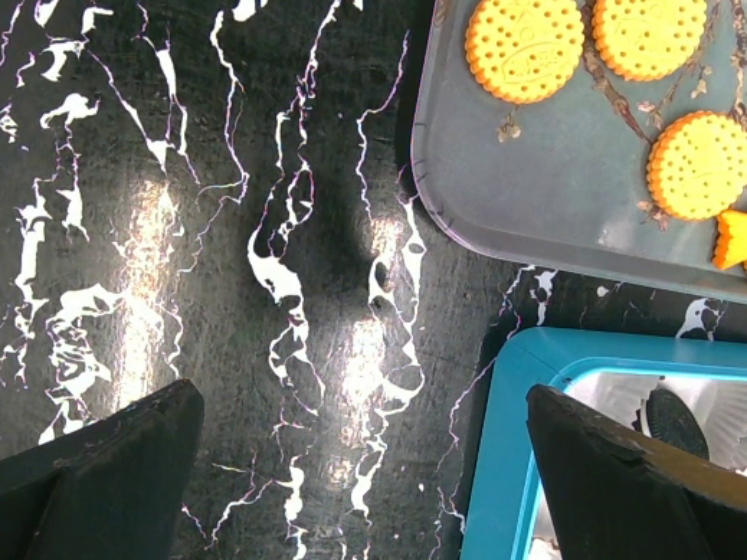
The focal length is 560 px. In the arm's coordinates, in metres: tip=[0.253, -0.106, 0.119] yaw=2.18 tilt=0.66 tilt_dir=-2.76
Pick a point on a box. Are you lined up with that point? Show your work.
Box: pixel (495, 549)
Going straight down, the gripper lands at: (328, 310)
Offset right in the picture ≈ 0.073 m
Offset up in the picture ≈ -0.106 m
Picture right, in the arm's axes = (cos(yaw), sin(yaw)) = (cos(2.18), sin(2.18)) = (-0.572, 0.820)
Picture up, in the arm's axes = (-sin(yaw), cos(yaw)) = (-0.820, -0.572)
Move = offset right × picture right + offset up × picture up = 0.073 × (-0.572, 0.820) + (-0.106) × (-0.820, -0.572) = (0.045, 0.120) m
New position = tip + move = (0.253, -0.106) + (0.045, 0.120) = (0.298, 0.014) m
Distance to move = √(0.045² + 0.120²) = 0.128 m
Lined up (within 0.02 m)? 0.128 ≥ 0.02, so no
